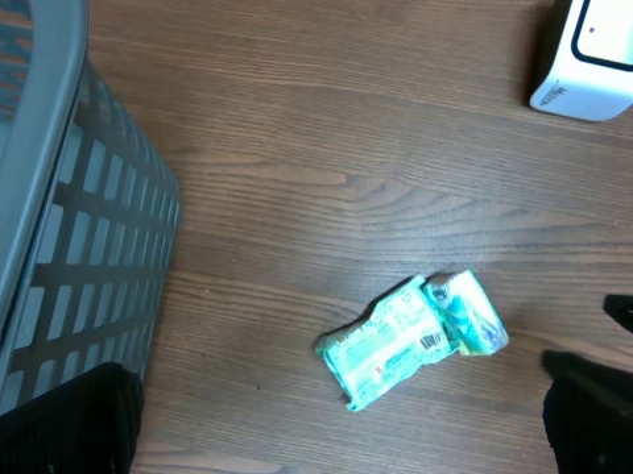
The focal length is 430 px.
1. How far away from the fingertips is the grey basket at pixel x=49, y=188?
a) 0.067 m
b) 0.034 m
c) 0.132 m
c)
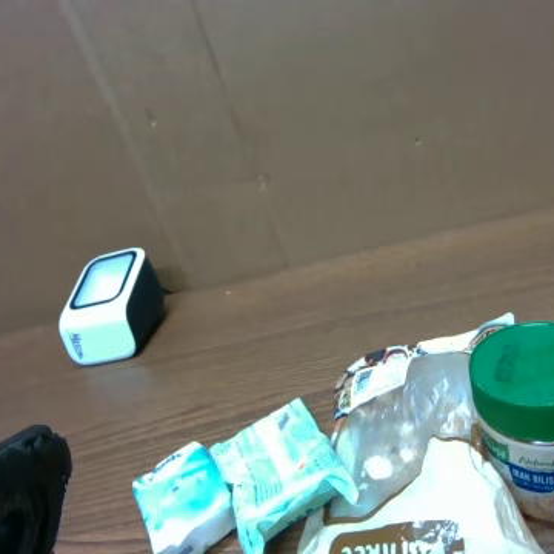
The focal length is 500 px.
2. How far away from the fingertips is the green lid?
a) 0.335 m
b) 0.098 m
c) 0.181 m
c)
